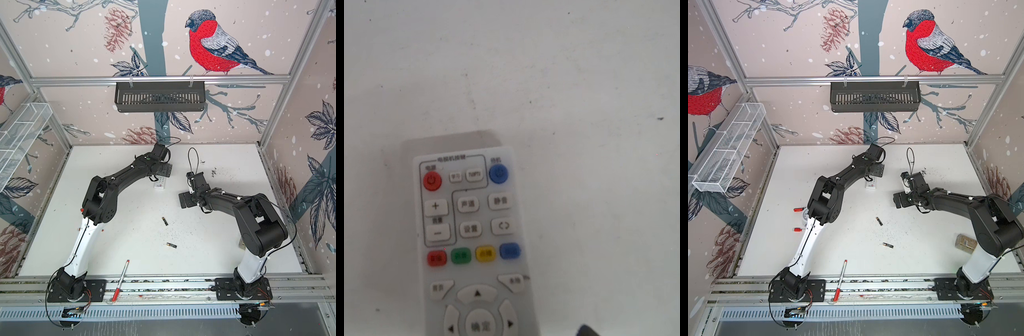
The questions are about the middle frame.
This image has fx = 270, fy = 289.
pixel (445, 148) behind the long white plastic remote control at (474, 283) (depth) (cm) ... 2.7
pixel (372, 172) range from camera (cm) ... 13.0
pixel (566, 256) range from camera (cm) ... 13.9
lens-to-pixel (471, 323) distance (cm) ... 10.8
distance from camera to pixel (557, 78) (cm) ... 16.0
viewer distance to pixel (599, 219) (cm) ... 14.6
pixel (651, 260) camera distance (cm) ... 14.5
the long white plastic remote control at (474, 283) / pixel (372, 172) distance (cm) ... 7.5
